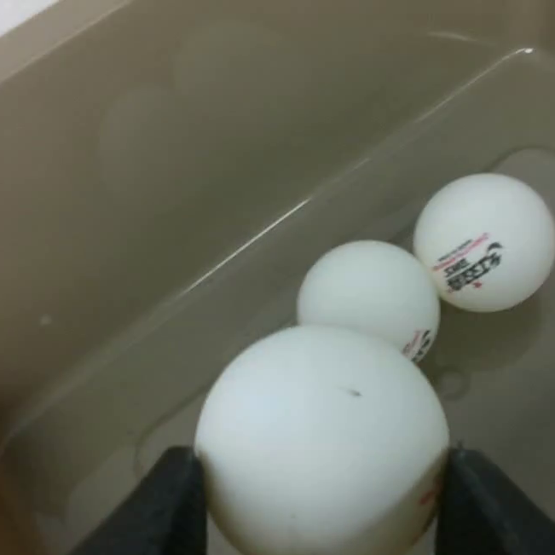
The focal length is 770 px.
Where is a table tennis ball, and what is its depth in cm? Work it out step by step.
Pixel: (321, 437)
Opposite edges: (197, 427), (439, 480)
Apparent span = sqrt((439 - 197)^2 + (480 - 427)^2) = 248 px
True span ≈ 3.7 cm
Distance = focal length * true span / apparent span = 770 * 3.7 / 248 = 11.5 cm
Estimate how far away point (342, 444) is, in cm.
10.9
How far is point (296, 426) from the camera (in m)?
0.110
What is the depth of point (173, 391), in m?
0.253
